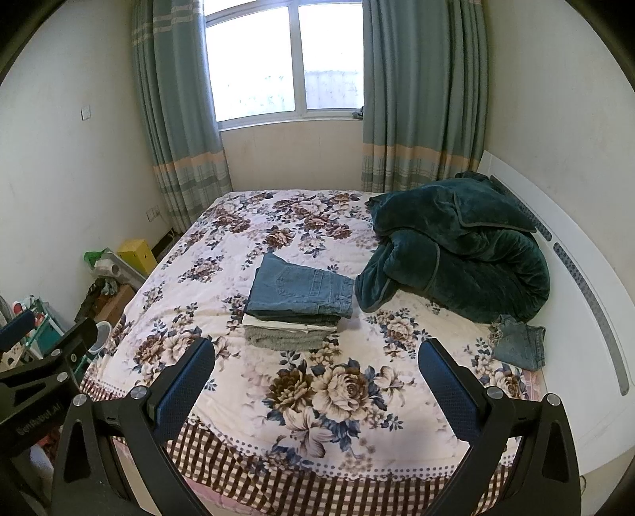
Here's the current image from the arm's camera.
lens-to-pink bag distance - Not in view
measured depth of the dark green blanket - 2.9 feet
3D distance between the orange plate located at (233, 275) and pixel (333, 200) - Not in frame
